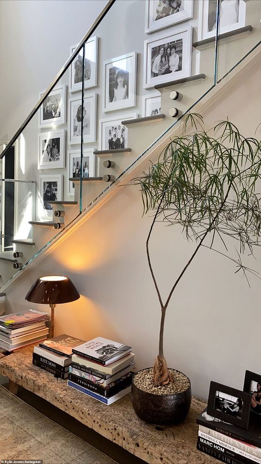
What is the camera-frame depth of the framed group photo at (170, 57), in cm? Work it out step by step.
Edge pixels: (191, 26), (145, 88)
Real size across the line of sight ≈ 45.4 cm
Size in pixels = √((191 − 145)² + (88 − 26)²) = 77 px
Focal length ≈ 360 px
Depth = focal length × real size / size in pixels = 360 × 45.4 / 77 = 212.3 cm
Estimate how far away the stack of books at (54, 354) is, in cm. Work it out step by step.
Edge pixels: (72, 336), (54, 376)
Real size across the line of sight ≈ 26.7 cm
Size in pixels = √((72 − 54)² + (376 − 336)²) = 44 px
Depth = focal length × real size / size in pixels = 360 × 26.7 / 44 = 218.5 cm
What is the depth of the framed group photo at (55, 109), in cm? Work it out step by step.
Edge pixels: (55, 87), (54, 126)
Real size across the line of sight ≈ 26.7 cm
Size in pixels = √((55 − 54)² + (126 − 87)²) = 39 px
Depth = focal length × real size / size in pixels = 360 × 26.7 / 39 = 246.5 cm
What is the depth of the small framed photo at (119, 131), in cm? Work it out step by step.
Edge pixels: (100, 119), (134, 119)
Real size across the line of sight ≈ 20.0 cm
Size in pixels = 134 − 100 = 34 px
Depth = focal length × real size / size in pixels = 360 × 20.0 / 34 = 211.8 cm
